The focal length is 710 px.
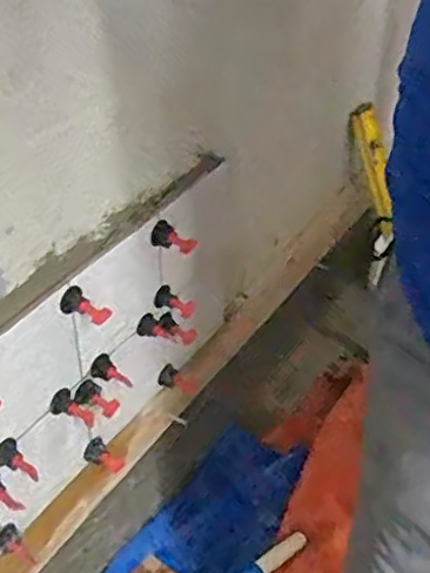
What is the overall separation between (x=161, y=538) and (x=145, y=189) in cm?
69.8

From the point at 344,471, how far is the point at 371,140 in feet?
2.07

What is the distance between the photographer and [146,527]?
1249mm

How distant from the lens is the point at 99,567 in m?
1.16

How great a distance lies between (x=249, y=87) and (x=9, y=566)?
692mm

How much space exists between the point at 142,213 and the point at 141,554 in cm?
67.6

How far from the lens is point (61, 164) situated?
69.6cm

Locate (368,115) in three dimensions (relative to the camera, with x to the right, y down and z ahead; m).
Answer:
(0.294, -0.329, 1.358)

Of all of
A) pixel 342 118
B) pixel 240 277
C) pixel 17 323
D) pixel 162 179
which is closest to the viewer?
pixel 17 323

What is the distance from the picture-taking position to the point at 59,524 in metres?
0.93

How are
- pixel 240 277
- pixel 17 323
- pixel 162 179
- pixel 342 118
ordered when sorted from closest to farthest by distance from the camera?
pixel 17 323 < pixel 162 179 < pixel 240 277 < pixel 342 118

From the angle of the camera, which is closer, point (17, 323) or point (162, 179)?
point (17, 323)

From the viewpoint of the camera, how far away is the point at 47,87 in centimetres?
63.3

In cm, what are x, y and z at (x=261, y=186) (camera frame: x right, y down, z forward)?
(7.4, -16.0, 112.3)

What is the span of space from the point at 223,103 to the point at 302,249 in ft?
1.60

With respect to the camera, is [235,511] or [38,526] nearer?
[38,526]

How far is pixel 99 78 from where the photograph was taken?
2.280 feet

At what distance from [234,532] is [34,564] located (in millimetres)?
496

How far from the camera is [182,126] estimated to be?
0.85m

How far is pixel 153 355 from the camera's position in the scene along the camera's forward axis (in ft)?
3.25

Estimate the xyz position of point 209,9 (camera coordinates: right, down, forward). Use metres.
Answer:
(-0.006, -0.330, 0.824)

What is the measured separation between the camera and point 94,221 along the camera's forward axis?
77.1 centimetres

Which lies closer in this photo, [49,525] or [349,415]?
[49,525]
